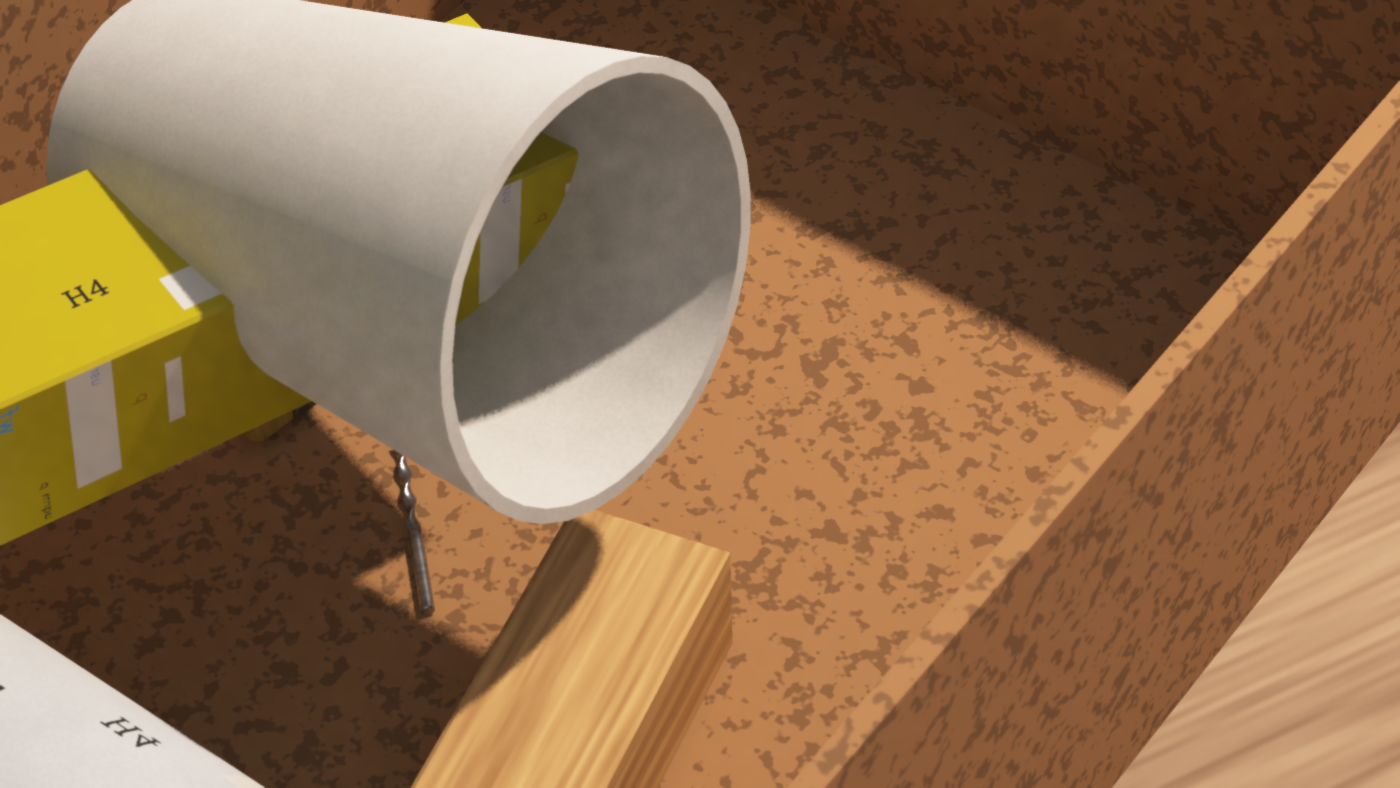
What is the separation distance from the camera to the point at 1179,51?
0.704 m

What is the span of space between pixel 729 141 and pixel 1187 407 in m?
0.099

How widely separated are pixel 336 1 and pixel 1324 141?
232 millimetres

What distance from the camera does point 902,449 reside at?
0.689m

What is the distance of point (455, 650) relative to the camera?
0.655 metres

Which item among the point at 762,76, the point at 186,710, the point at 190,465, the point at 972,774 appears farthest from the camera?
the point at 762,76

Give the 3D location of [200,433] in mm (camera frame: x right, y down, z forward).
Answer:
(-95, 7, 597)

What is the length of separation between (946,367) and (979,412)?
15 mm

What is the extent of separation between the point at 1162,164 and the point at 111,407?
0.888ft

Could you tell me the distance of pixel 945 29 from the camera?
0.748 m

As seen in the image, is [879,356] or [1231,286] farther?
[879,356]

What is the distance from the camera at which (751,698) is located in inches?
25.41

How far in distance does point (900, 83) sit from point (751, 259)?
6.9cm

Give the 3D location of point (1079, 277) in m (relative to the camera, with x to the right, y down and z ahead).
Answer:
(0.087, -0.027, 0.722)

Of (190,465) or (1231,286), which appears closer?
(1231,286)

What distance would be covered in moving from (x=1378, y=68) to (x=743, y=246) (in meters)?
0.157

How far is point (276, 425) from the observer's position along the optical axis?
27.22 inches

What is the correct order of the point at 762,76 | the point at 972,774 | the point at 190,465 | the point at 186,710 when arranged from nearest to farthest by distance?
1. the point at 972,774
2. the point at 186,710
3. the point at 190,465
4. the point at 762,76

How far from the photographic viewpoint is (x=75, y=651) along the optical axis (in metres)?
0.657

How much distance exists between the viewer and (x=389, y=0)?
2.499 ft

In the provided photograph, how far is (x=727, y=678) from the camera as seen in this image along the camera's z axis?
649mm

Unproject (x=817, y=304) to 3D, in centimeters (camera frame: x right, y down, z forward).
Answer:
(2.7, -2.0, 71.8)

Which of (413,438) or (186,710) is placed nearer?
(413,438)
